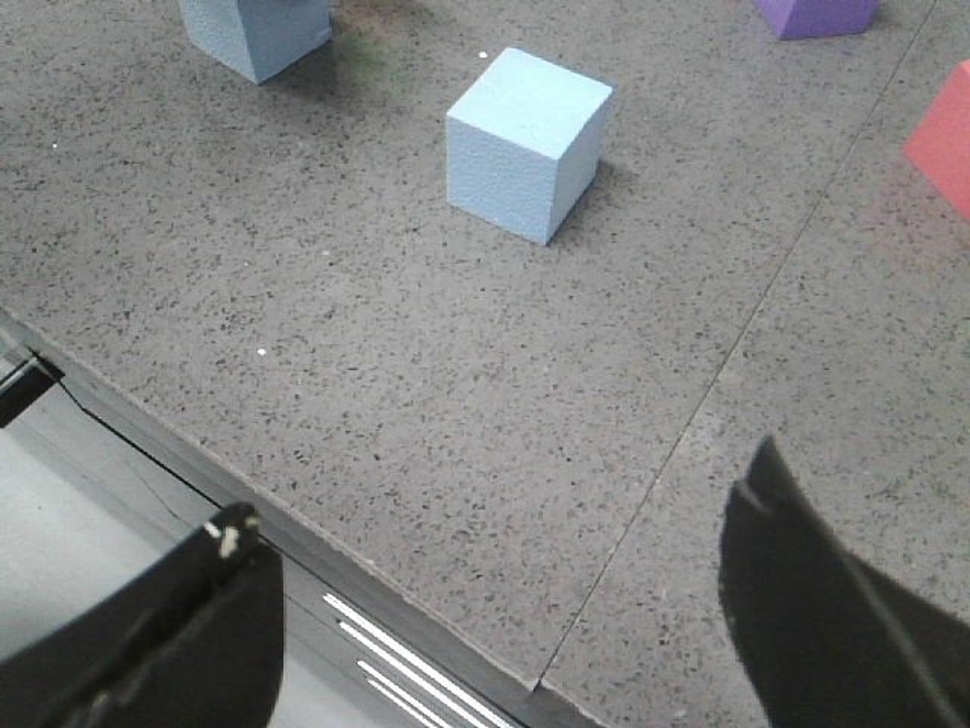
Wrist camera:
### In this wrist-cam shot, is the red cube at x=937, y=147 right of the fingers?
yes

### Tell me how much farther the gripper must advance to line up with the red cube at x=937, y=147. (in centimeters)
The red cube at x=937, y=147 is 32.5 cm ahead.

